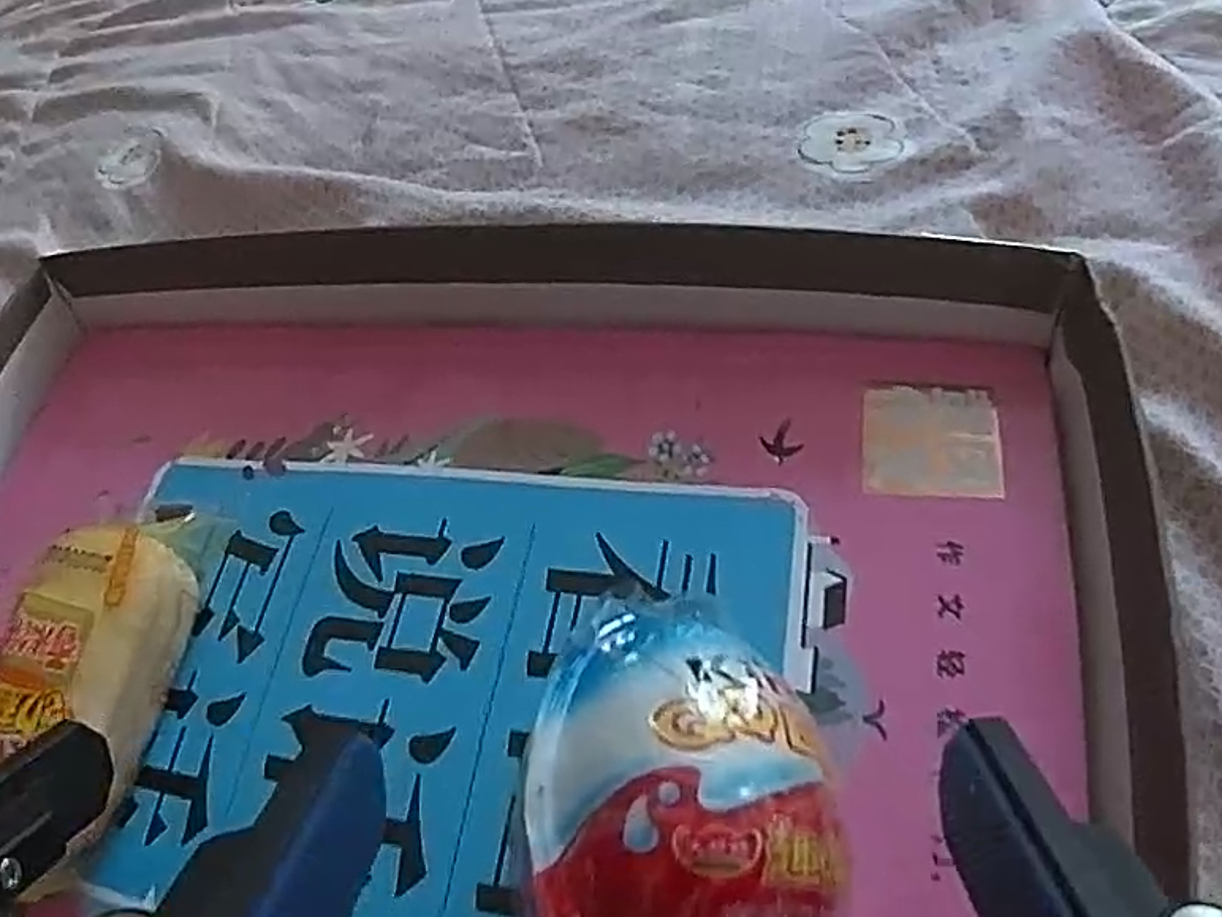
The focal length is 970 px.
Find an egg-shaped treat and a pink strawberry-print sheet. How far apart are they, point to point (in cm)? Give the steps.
Egg-shaped treat: pixel (692, 867), depth: about 11.7 cm
Pink strawberry-print sheet: pixel (834, 10), depth: about 32.9 cm
Difference across the image: about 23.3 cm
Depth difference = 32.9 - 11.7 = 21.2 cm
Total distance = sqrt(difference across the image^2 + depth difference^2) = sqrt(23.3^2 + 21.2^2) = 31.5 cm
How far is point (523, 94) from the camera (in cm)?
31.3
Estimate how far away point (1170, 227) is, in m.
0.249
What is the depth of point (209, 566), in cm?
21.6
